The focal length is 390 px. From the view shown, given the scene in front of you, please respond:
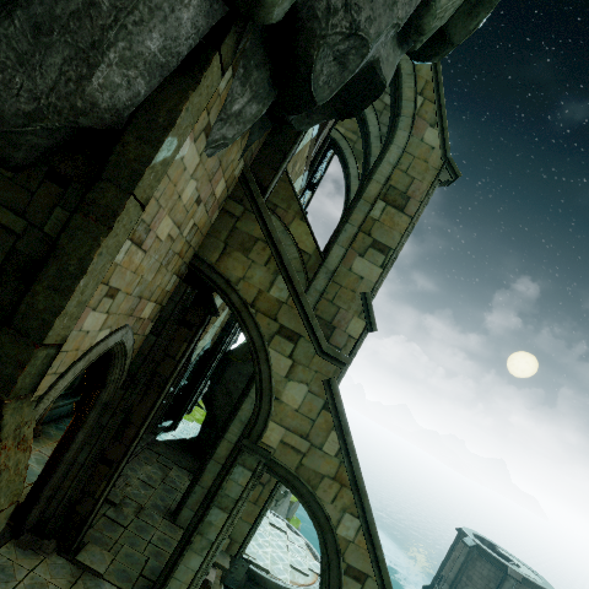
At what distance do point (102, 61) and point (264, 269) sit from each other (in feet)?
17.7

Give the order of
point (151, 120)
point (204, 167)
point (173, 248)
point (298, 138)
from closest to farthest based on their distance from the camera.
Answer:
point (151, 120) < point (204, 167) < point (173, 248) < point (298, 138)

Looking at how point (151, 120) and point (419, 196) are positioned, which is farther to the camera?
point (419, 196)

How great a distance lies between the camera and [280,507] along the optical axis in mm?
23951

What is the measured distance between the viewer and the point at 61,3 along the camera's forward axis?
4847 mm

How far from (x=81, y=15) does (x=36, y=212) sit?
8.25ft

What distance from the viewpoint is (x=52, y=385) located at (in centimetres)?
585

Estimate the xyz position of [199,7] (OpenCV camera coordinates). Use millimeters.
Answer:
(-1303, -3824, 5629)

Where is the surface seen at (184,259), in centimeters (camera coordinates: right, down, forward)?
(-256, -77, 906)

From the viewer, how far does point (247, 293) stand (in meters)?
9.55

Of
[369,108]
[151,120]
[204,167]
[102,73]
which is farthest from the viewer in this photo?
[369,108]

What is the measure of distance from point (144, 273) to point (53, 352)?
2.17m

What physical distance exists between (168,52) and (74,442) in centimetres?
816

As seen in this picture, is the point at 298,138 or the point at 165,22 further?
the point at 298,138

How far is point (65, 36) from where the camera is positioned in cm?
490

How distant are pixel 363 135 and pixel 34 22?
16548 mm

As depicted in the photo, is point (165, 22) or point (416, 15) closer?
point (165, 22)

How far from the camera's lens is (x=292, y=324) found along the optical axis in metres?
9.53

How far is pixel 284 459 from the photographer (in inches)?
358

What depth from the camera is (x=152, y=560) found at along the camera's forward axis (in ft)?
32.9

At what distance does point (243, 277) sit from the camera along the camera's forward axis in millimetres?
9589

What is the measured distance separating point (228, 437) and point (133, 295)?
25.0 feet

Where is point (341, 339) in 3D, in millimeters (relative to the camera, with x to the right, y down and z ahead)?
(1626, 1629, 13799)
